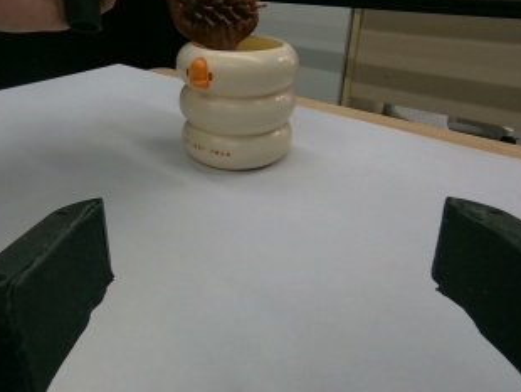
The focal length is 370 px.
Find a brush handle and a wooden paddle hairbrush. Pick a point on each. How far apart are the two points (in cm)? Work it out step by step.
Brush handle: at (83, 14), depth ≈ 27.6 cm
Wooden paddle hairbrush: at (214, 12), depth ≈ 29.8 cm
Gap across the image ≈ 9.9 cm
Depth gap = 29.8 - 27.6 = 2.2 cm
Straight-line distance = √(gap across the image² + depth gap²) = √(9.9² + 2.2²) = 10.1 cm
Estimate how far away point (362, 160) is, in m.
0.34
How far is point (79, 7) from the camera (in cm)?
27.4
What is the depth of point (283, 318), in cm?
18.8
